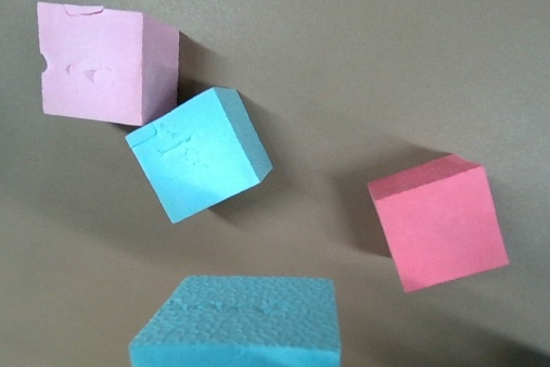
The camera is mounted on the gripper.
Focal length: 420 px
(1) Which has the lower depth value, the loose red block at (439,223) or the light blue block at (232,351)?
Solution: The nearer one is the light blue block.
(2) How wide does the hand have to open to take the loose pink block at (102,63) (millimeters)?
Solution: Roughly 79 millimeters.
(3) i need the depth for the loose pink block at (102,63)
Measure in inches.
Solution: Roughly 9.2 inches.
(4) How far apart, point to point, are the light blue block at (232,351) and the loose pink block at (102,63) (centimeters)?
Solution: It's about 19.4 centimeters.
